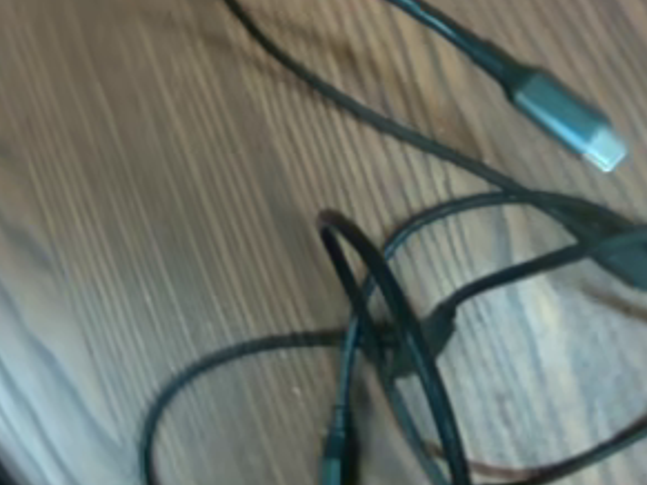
- Can you tell if the larger silvery plug at (572, 116) is more than 40 cm away from the camera?
- no
- At what distance from the camera does the point at (36, 472) appear? Use cm. Roughly is fine. Answer in a sentence.
- It's 26 cm away.
- Estimate how far from the lens the point at (116, 417) is. Use cm. Roughly is fine. Tell me briefly.
- 26 cm.
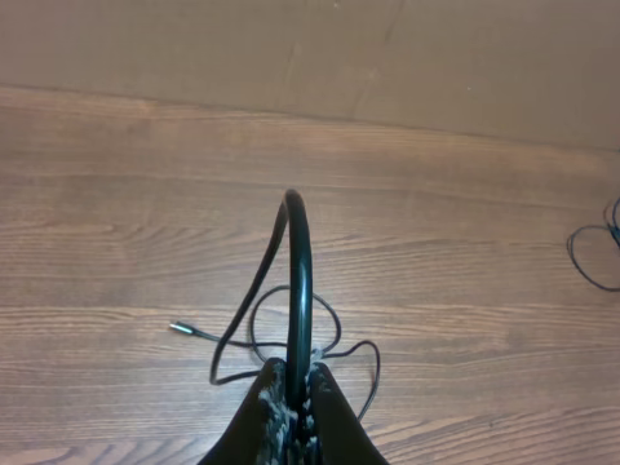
- Can you tell if the point at (43, 265) is more than 80 cm away from the camera?
- no
- At what distance from the camera does the point at (606, 413) appear? Use cm. Roughly is fine. Answer in a sentence.
- It's 64 cm away.
- Estimate how far from the lens the point at (239, 65) is. Use cm. Roughly is fine. Tell me briefly.
- 69 cm.
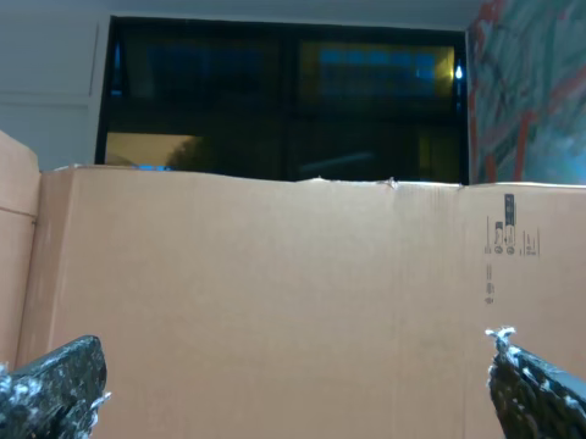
- Can you tell if the cardboard wall at (277, 268) is more than 110 cm away from the camera?
- no
- At what distance from the camera does the point at (371, 103) appear? Use cm. Roughly is fine. Answer in a sentence.
- It's 267 cm away.
- Estimate how far from the lens the point at (474, 168) is. Use cm. Roughly is fine. Tell me briefly.
- 245 cm.
